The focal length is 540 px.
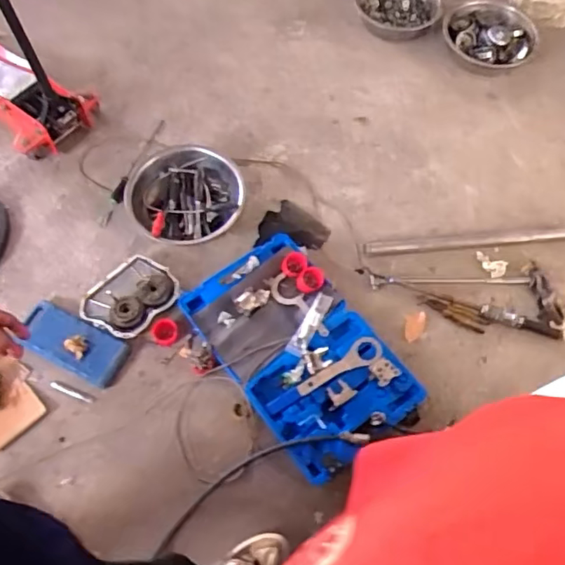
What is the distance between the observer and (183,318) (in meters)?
1.603

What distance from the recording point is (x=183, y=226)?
1.748 meters

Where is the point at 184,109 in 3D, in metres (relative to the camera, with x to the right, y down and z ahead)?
(-0.358, -0.635, 1.991)

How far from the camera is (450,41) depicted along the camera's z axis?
6.888ft

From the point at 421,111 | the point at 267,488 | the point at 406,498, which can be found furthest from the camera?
the point at 421,111

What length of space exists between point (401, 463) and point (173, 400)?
90.7 centimetres

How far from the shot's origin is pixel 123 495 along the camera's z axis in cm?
142.8

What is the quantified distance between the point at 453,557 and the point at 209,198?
1407mm

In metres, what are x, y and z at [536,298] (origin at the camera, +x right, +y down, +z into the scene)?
(0.782, 0.051, 1.673)

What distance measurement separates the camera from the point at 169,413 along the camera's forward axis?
1524 mm

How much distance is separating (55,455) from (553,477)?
4.156ft

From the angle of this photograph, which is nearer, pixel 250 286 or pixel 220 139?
pixel 250 286

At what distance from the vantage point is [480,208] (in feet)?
6.107

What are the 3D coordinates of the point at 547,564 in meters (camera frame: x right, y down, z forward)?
(0.273, 0.290, 0.559)

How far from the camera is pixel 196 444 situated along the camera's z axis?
1491 millimetres

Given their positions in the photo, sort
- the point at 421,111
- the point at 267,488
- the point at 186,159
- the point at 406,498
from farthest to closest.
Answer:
the point at 421,111
the point at 186,159
the point at 267,488
the point at 406,498

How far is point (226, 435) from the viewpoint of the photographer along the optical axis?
149.2 cm

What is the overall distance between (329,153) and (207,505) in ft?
3.972

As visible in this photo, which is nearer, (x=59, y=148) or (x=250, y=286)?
(x=250, y=286)

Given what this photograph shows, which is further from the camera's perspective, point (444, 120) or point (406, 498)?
point (444, 120)

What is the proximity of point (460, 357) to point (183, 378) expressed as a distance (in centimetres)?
81.1

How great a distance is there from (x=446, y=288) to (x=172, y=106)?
1.181 m

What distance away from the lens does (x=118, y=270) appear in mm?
1658
